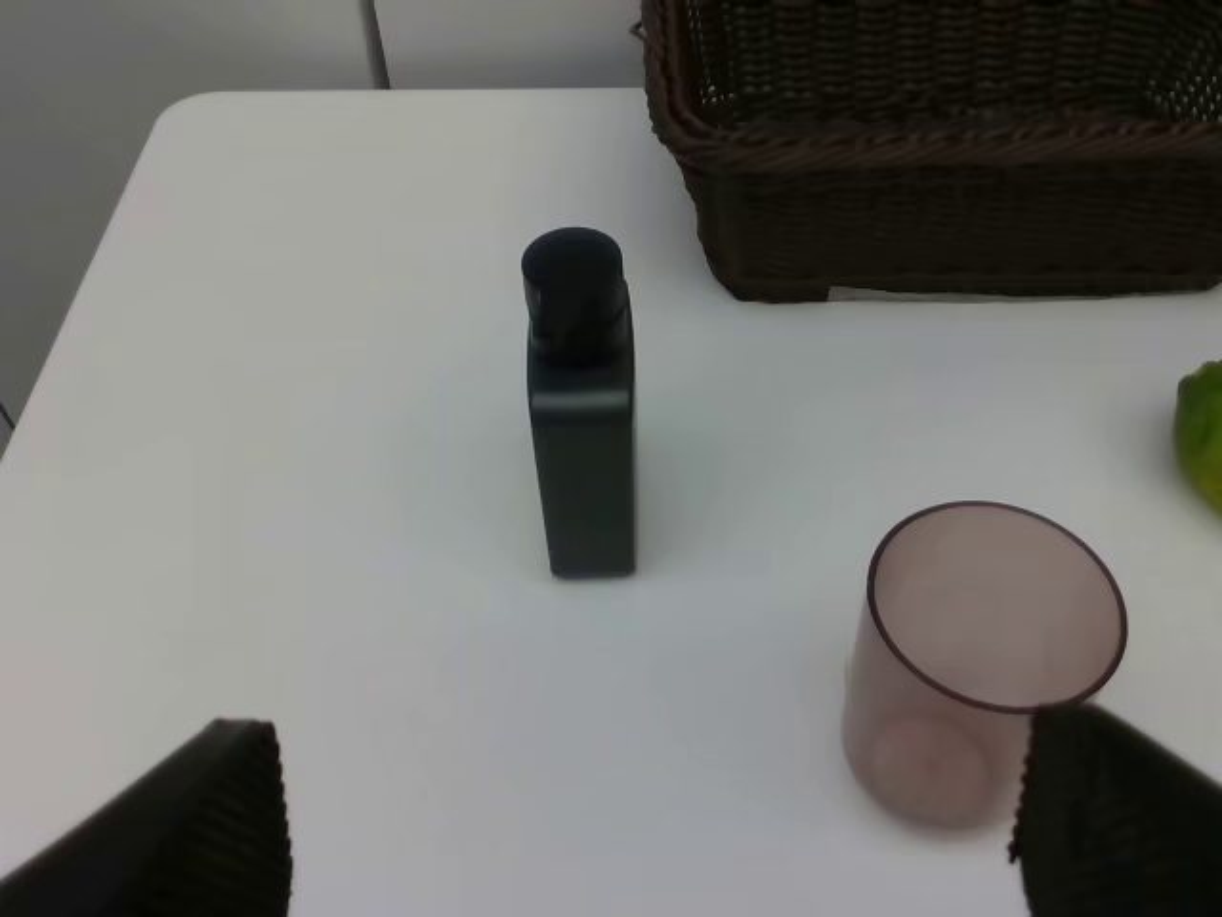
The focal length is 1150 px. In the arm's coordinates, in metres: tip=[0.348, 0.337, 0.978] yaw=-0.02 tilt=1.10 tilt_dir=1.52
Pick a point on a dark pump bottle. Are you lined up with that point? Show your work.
Dark pump bottle: pixel (579, 352)
Spot straight below the gripper: below the picture
Error right in the picture ≈ -0.008 m
Error up in the picture ≈ 0.196 m
Picture right, in the arm's axes = (cos(yaw), sin(yaw)) = (cos(-0.02), sin(-0.02)) = (1.000, -0.020)
Picture up, in the arm's axes = (-sin(yaw), cos(yaw)) = (0.020, 1.000)
Move = error right × picture right + error up × picture up = -0.008 × (1.000, -0.020) + 0.196 × (0.020, 1.000) = (-0.004, 0.196) m
Target = tip + move = (0.348, 0.337) + (-0.004, 0.196) = (0.344, 0.533) m
Distance to move = √((-0.004)² + 0.196²) = 0.196 m
Lined up (within 0.02 m)? 0.196 ≥ 0.02, so no
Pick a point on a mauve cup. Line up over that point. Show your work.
Mauve cup: pixel (995, 619)
Spot straight below the gripper: below the picture
Error right in the picture ≈ 0.120 m
Error up in the picture ≈ 0.132 m
Picture right, in the arm's axes = (cos(yaw), sin(yaw)) = (cos(-0.02), sin(-0.02)) = (1.000, -0.020)
Picture up, in the arm's axes = (-sin(yaw), cos(yaw)) = (0.020, 1.000)
Move = error right × picture right + error up × picture up = 0.120 × (1.000, -0.020) + 0.132 × (0.020, 1.000) = (0.123, 0.130) m
Target = tip + move = (0.348, 0.337) + (0.123, 0.130) = (0.471, 0.467) m
Distance to move = √(0.123² + 0.130²) = 0.179 m
Lined up before moving (within 0.02 m)? 0.179 ≥ 0.02, so no
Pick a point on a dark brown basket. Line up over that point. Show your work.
Dark brown basket: pixel (1020, 148)
Spot straight below the gripper: below the picture
Error right in the picture ≈ 0.158 m
Error up in the picture ≈ 0.318 m
Picture right, in the arm's axes = (cos(yaw), sin(yaw)) = (cos(-0.02), sin(-0.02)) = (1.000, -0.020)
Picture up, in the arm's axes = (-sin(yaw), cos(yaw)) = (0.020, 1.000)
Move = error right × picture right + error up × picture up = 0.158 × (1.000, -0.020) + 0.318 × (0.020, 1.000) = (0.164, 0.315) m
Target = tip + move = (0.348, 0.337) + (0.164, 0.315) = (0.512, 0.652) m
Distance to move = √(0.164² + 0.315²) = 0.355 m
Lined up before moving (within 0.02 m)? 0.355 ≥ 0.02, so no
